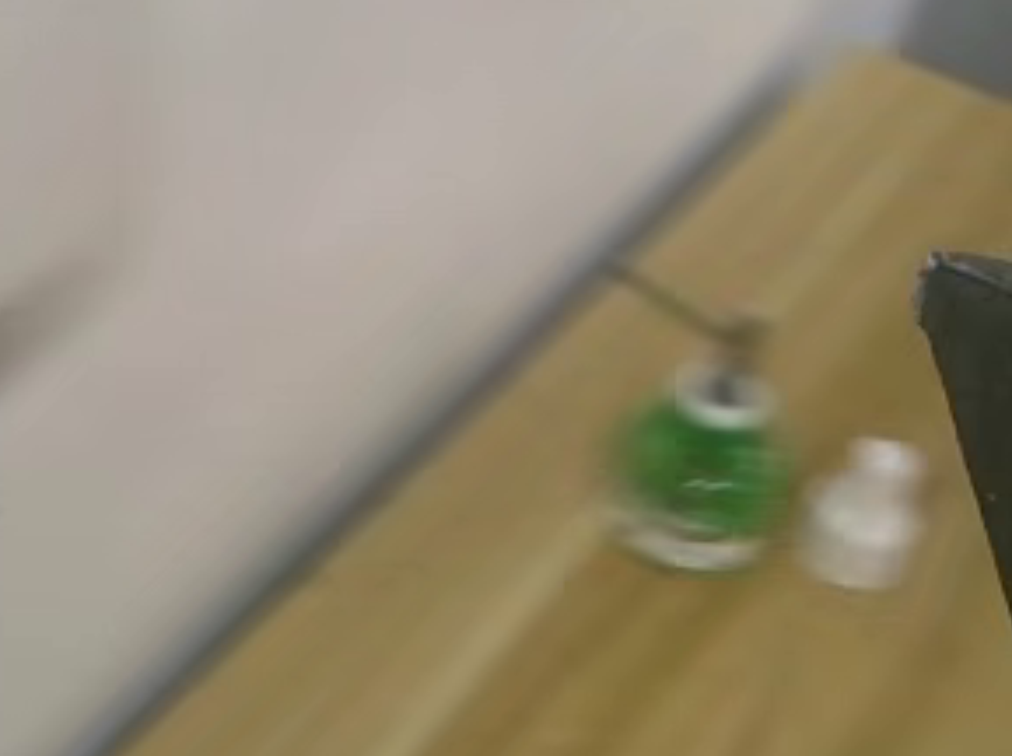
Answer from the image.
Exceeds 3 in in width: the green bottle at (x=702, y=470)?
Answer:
no
